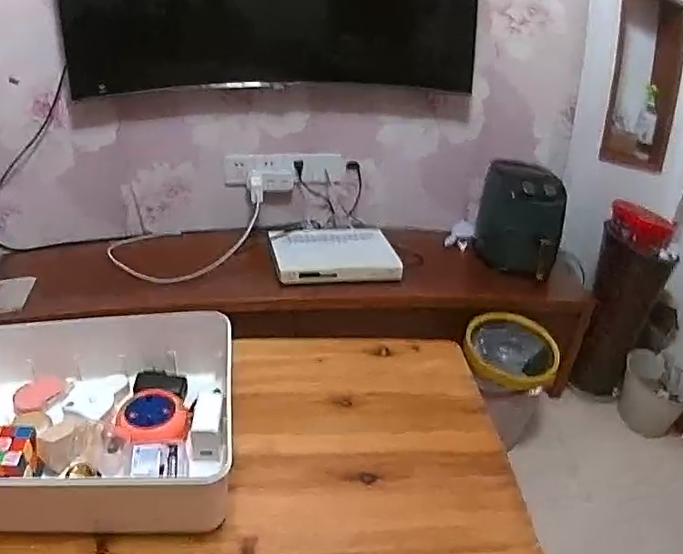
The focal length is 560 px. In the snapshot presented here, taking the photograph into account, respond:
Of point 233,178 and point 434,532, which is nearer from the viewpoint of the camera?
point 434,532

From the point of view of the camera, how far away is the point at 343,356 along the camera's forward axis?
2.280 feet

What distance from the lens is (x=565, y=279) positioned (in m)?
1.605

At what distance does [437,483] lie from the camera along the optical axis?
0.531m

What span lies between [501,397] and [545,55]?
3.319 ft

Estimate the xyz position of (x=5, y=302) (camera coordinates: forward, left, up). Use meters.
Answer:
(1.268, 0.853, -0.026)

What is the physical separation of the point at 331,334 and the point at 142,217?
2.126 feet

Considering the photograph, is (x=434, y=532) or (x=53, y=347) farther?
(x=53, y=347)

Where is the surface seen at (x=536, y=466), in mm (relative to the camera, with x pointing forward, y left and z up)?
(1406, -547, -473)

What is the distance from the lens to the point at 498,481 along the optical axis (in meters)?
0.542

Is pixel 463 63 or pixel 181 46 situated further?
pixel 463 63

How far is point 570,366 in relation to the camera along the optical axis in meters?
1.608

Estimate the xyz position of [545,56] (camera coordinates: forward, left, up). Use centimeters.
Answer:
(153.0, -62.3, 68.9)

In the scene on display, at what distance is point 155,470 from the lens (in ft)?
1.513

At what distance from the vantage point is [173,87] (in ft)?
4.438

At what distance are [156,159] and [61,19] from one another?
48.4cm

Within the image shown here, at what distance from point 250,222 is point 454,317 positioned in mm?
628

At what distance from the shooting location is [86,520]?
1.359 ft

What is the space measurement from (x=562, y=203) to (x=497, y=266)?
0.873 ft

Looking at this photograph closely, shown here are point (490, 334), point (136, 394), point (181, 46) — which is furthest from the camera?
point (490, 334)

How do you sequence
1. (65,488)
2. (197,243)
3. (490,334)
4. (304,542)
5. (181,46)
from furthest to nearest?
1. (197,243)
2. (490,334)
3. (181,46)
4. (304,542)
5. (65,488)

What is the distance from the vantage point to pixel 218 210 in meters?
1.606

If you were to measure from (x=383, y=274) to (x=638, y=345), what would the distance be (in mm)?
935
